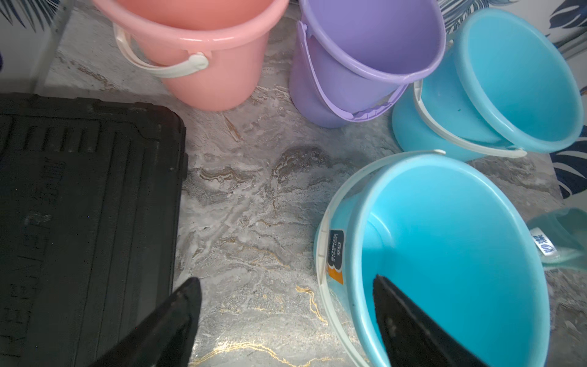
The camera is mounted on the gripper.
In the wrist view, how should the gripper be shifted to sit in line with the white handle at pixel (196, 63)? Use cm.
9.1 to the left, 9.0 up
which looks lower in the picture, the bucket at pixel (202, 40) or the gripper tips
the gripper tips
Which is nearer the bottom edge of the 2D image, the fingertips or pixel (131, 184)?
the fingertips
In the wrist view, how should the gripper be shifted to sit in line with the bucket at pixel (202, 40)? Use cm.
8.0 to the left, 10.7 up
